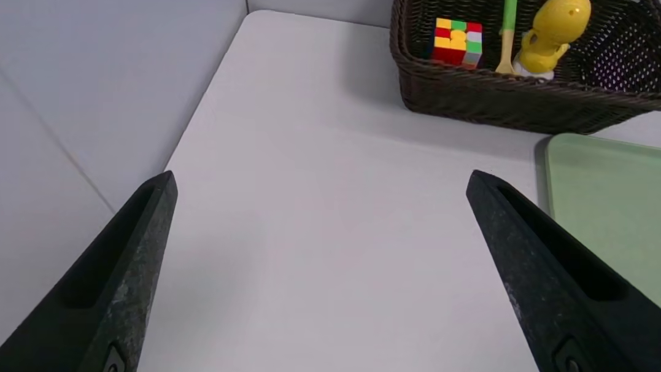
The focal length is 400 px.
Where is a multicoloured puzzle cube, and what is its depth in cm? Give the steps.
Pixel: (456, 50)
Endpoints: (433, 40), (481, 46)
Size in the image = √((481 - 433)² + (46 - 40)²) = 48 px
Actual size ≈ 5.7 cm
Depth = focal length × actual size / size in the image = 400 × 5.7 / 48 = 47.5 cm
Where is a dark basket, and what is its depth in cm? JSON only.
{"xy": [596, 76], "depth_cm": 49.2}
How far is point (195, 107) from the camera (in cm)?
52.1
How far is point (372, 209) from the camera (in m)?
0.426
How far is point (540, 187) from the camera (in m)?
0.434
